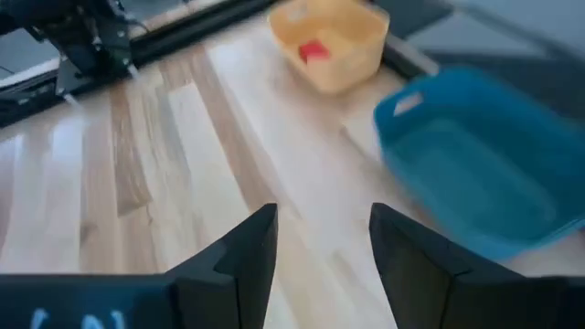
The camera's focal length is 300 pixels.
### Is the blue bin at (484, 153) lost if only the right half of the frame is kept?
no

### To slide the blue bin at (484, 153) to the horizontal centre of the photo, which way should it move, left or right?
left

